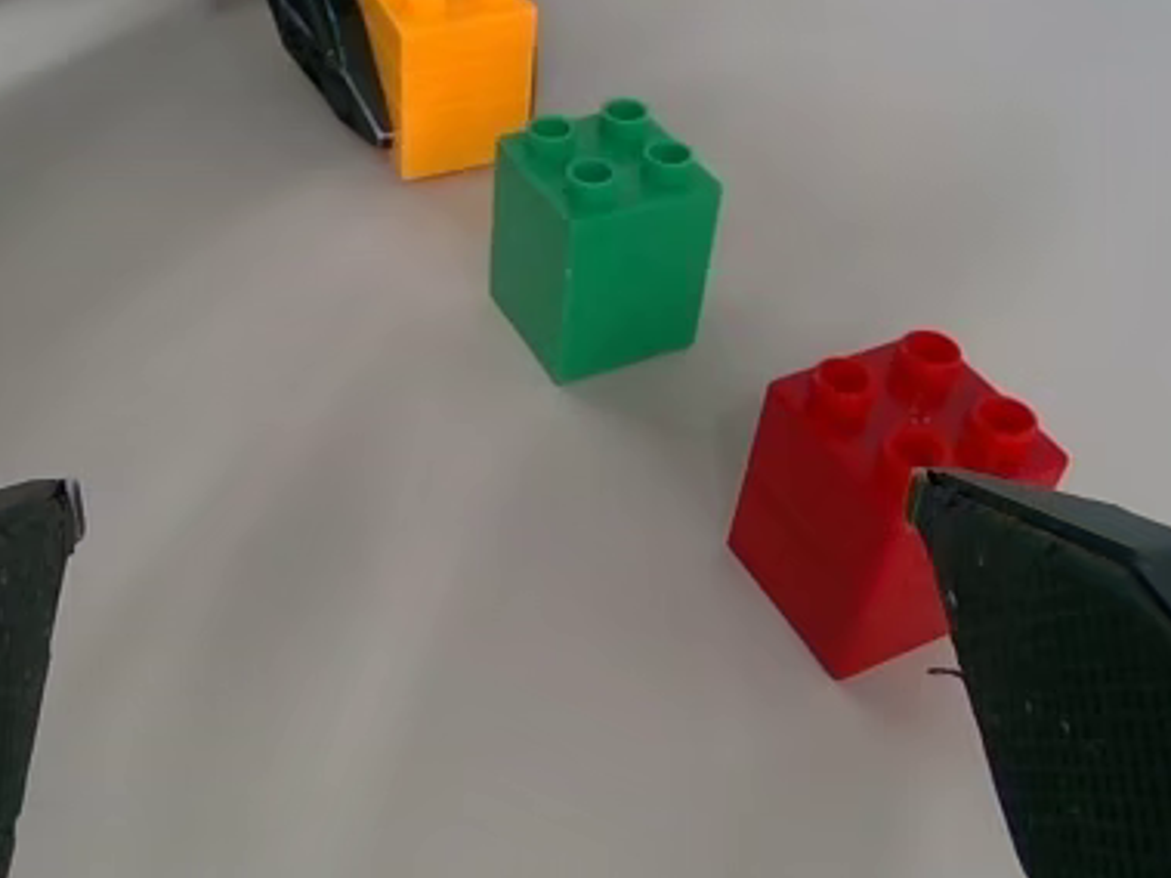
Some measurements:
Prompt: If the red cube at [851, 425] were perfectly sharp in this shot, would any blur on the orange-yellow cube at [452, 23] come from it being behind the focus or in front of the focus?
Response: Behind the focus.

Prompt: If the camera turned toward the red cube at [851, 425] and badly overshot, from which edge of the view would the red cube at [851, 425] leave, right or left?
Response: Left.

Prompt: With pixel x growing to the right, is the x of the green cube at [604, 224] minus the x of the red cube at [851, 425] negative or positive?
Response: Negative.

